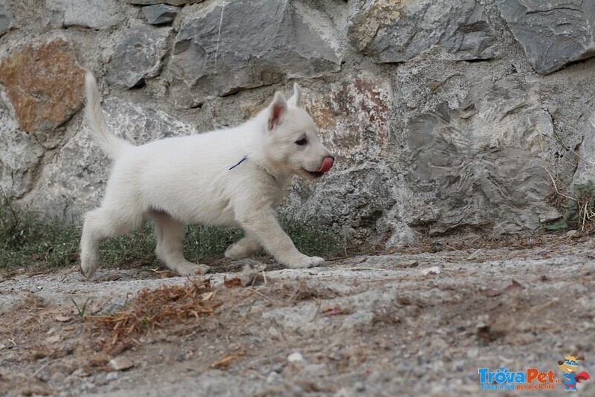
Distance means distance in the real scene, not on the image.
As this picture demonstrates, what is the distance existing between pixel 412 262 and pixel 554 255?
2.19 feet

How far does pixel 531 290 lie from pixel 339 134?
2153 millimetres

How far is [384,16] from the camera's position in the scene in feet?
13.9

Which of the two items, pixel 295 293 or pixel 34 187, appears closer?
pixel 295 293

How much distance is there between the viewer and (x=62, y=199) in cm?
502

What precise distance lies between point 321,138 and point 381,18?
807 millimetres

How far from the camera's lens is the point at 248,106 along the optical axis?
4.66 meters

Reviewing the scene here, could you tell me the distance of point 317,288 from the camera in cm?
286

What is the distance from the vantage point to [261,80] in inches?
181

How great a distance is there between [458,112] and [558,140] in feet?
1.88

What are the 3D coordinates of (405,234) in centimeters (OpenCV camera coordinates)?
(65, 22, 434)

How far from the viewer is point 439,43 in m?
4.15

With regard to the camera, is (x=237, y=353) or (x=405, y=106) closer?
(x=237, y=353)

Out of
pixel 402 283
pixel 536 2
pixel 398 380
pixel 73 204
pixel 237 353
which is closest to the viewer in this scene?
pixel 398 380

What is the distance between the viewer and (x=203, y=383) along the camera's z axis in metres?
2.14

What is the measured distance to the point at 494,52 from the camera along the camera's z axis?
4.07 meters

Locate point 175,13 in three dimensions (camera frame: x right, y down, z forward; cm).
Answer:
(-79, -120, 466)

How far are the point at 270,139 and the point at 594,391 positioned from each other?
248cm

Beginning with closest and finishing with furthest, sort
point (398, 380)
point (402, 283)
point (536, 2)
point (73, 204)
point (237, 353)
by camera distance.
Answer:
1. point (398, 380)
2. point (237, 353)
3. point (402, 283)
4. point (536, 2)
5. point (73, 204)

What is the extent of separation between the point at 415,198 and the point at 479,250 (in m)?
0.63

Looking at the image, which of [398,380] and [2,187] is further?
[2,187]

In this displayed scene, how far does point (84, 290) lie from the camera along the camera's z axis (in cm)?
347

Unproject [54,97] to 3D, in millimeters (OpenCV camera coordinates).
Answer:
(-1672, -695, 4941)
